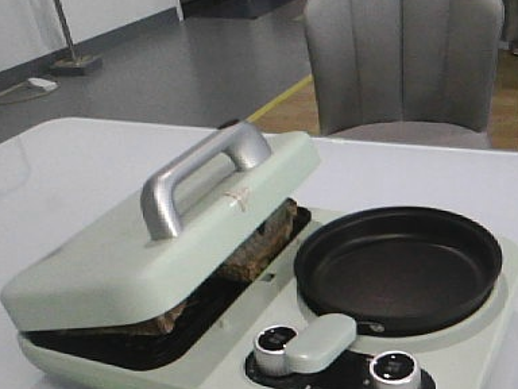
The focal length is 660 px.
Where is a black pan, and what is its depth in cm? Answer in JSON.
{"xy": [409, 272], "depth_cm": 54.4}
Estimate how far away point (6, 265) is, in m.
0.715
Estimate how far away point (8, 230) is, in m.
0.781
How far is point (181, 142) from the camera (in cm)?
97.9
